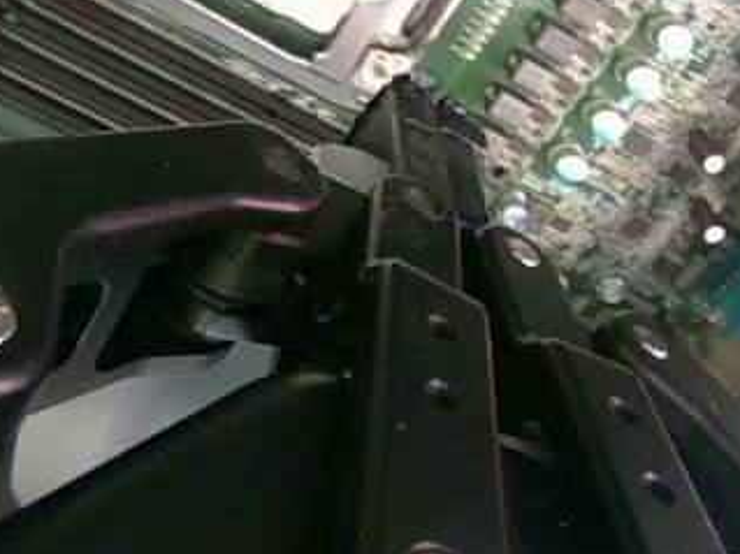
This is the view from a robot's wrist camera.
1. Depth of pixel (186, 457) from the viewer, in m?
0.073 meters, roughly.
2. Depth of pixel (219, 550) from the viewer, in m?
0.068 meters, roughly.
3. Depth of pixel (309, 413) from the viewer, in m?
0.084 meters, roughly.
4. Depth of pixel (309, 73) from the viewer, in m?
0.229 meters, roughly.
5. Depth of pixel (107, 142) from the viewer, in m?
0.096 meters, roughly.
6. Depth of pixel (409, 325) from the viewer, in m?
0.090 meters, roughly.
